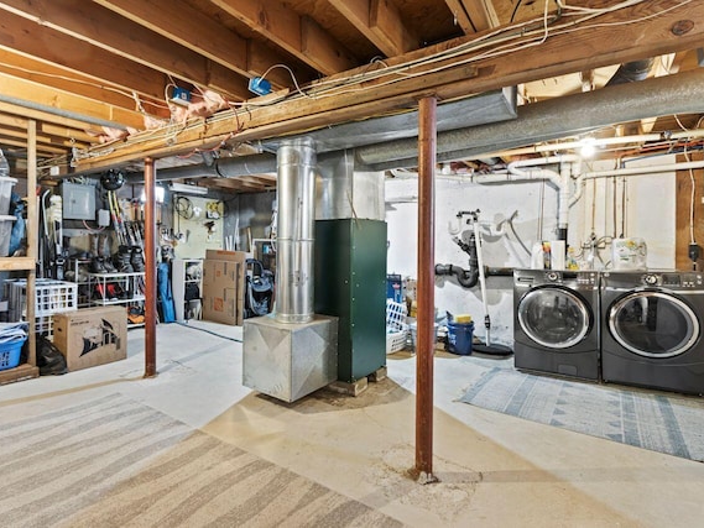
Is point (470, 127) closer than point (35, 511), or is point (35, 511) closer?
point (35, 511)

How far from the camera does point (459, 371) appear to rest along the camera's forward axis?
12.7 feet

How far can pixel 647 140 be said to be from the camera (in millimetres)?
3567

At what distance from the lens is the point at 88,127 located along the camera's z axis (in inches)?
145

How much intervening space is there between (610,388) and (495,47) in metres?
3.05

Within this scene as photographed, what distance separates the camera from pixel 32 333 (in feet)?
11.8

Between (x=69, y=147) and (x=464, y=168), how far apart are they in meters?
4.80

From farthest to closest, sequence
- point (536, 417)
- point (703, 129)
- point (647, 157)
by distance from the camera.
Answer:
point (647, 157), point (703, 129), point (536, 417)

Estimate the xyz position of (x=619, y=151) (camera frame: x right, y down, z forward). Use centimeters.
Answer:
(289, -122, 425)

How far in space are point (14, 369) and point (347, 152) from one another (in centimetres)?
352

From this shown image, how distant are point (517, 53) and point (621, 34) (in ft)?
1.33

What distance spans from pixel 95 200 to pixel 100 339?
260cm

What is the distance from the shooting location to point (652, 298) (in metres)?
3.35

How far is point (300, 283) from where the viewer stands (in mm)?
3025

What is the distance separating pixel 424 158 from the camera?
2.09 m

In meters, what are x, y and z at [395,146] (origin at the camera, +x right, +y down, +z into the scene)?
(0.34, -0.93, 3.09)

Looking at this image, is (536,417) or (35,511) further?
(536,417)

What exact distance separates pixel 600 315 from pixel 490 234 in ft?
5.76

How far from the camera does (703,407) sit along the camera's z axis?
9.85ft

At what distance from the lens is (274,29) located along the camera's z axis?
6.58ft

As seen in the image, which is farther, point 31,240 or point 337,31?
point 31,240

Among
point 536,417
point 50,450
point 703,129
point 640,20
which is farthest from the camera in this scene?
point 703,129

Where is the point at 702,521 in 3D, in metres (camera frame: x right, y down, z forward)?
(1.58, 1.16, 1.77)
